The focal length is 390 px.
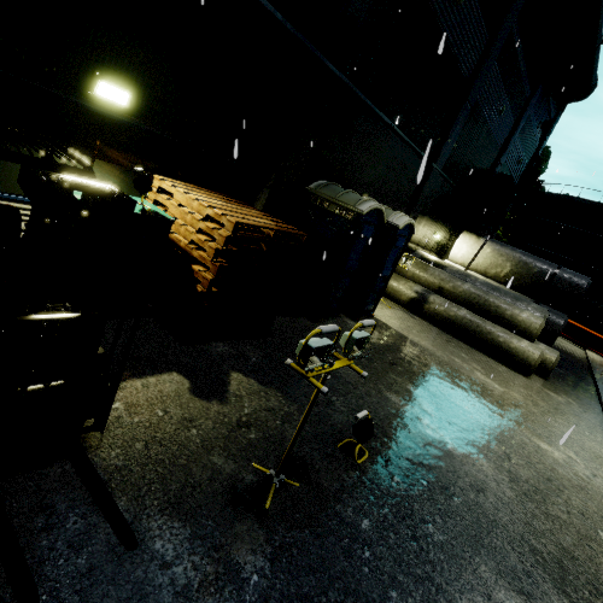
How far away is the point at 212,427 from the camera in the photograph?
4.29 meters

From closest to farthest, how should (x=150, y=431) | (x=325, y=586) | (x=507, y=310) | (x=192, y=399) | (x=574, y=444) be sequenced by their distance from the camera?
(x=325, y=586)
(x=150, y=431)
(x=192, y=399)
(x=574, y=444)
(x=507, y=310)

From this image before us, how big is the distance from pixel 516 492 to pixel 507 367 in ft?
24.5

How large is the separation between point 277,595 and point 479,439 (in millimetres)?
4957

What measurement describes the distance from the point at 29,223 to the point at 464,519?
5.20 m

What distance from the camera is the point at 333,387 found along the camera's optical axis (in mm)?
6293

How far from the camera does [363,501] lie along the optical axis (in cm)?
423

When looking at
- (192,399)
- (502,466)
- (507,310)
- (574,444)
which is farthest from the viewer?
(507,310)

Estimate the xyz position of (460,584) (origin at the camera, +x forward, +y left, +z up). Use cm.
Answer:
(376, -147, -263)

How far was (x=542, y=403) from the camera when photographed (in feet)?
33.5

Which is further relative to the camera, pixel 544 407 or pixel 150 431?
pixel 544 407

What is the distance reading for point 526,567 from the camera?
4339mm

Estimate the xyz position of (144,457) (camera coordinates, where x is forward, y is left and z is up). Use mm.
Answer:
(3564, 1429, -1408)

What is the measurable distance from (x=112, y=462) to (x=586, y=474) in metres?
8.01

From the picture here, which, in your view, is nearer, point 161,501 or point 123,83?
point 161,501

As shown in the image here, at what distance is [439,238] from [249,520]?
18.4 meters

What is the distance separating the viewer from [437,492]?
489 centimetres

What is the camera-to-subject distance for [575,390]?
13.2 metres

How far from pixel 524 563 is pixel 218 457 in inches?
138

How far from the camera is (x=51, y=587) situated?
243 centimetres

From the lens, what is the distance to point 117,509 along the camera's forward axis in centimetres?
295

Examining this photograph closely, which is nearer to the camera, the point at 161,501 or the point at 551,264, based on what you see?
the point at 161,501

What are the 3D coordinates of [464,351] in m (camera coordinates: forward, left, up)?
(11.95, -4.98, -1.51)
